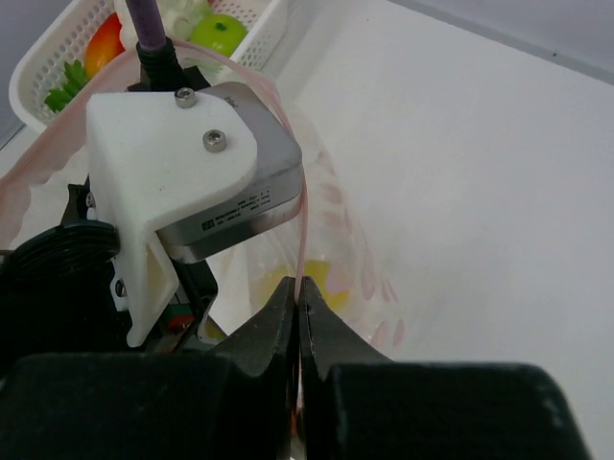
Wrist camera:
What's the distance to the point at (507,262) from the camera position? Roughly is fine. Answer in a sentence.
Its depth is about 39 centimetres.
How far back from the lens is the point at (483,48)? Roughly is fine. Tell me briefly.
Close to 48 centimetres.
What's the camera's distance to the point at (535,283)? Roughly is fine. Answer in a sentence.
It's 38 centimetres away.
